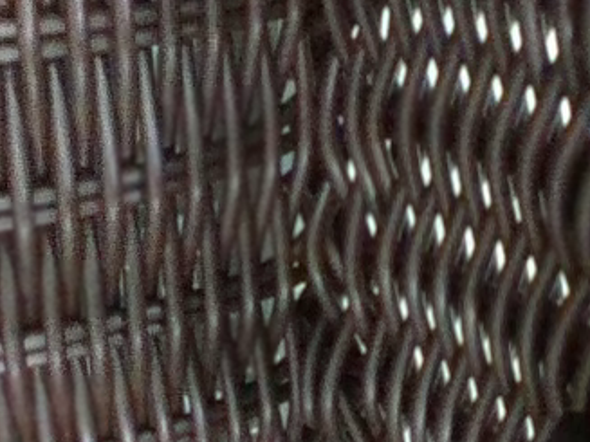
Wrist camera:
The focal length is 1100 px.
Input: Can you estimate how far the spot at pixel (163, 332) is from the spot at pixel (24, 356)? Report lengths in centimeters. Number only.
Output: 2.4
Input: the depth at the spot at pixel (302, 148)? Report lengths in centimeters. Number only.
Output: 19.0
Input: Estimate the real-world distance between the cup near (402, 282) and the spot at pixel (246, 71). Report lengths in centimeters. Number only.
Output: Not found
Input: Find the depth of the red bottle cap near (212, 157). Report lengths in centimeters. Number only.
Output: No red bottle cap in view
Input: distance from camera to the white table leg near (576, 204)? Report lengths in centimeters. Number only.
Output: No white table leg visible
Input: Tell me the distance from the viewpoint to the dark weave near (154, 231). Report lengths in centimeters. Number only.
Output: 18.9
